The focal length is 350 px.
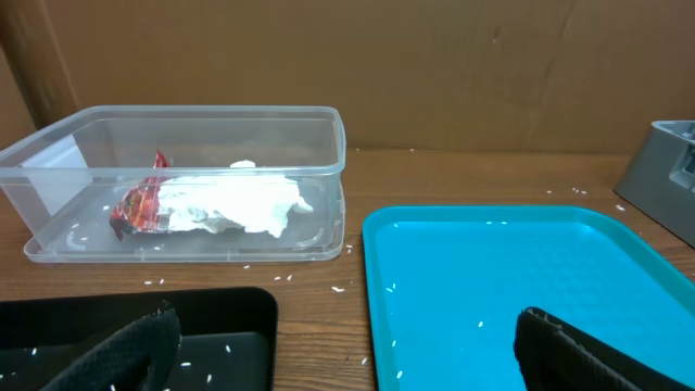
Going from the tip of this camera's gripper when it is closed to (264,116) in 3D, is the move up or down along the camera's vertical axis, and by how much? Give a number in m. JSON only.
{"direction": "up", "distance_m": 0.138}

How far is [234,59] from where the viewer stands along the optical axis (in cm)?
54.2

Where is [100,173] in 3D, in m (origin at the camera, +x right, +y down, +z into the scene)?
(-0.210, -0.020, 0.296)

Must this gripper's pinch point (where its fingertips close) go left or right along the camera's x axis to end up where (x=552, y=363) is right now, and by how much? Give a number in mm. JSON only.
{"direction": "right", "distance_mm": 47}

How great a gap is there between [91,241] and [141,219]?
2.31 inches

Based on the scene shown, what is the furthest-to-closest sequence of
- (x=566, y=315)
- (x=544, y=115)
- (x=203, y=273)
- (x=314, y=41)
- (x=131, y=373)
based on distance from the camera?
(x=544, y=115), (x=314, y=41), (x=203, y=273), (x=566, y=315), (x=131, y=373)

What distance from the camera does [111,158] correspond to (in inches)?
17.98

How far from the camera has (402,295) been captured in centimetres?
32.1

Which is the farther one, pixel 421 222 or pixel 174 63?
pixel 174 63

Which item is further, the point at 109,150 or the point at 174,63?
the point at 174,63

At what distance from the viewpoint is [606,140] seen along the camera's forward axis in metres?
0.613

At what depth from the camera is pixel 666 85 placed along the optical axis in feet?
1.854

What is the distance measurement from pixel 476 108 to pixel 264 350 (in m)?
0.497

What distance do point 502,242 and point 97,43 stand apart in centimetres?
63.7

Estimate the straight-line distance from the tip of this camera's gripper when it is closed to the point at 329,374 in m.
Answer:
0.187

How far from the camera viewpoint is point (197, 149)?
0.475 m

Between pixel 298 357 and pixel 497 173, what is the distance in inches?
16.87

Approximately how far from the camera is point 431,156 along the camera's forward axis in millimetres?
598

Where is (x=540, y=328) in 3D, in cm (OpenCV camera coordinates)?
(4.6, 3.2, 8.4)

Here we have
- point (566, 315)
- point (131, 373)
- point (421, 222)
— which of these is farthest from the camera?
point (421, 222)

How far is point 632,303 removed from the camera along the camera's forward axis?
1.053 ft

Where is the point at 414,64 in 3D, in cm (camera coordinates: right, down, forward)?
(10.2, -20.6, 54.7)

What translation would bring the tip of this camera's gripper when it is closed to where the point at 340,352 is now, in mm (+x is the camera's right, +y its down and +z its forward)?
(-6, 86, 177)

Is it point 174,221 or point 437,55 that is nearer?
point 174,221

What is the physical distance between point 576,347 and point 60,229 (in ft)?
1.374

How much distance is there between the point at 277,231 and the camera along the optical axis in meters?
0.359

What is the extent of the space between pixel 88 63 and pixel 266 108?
328mm
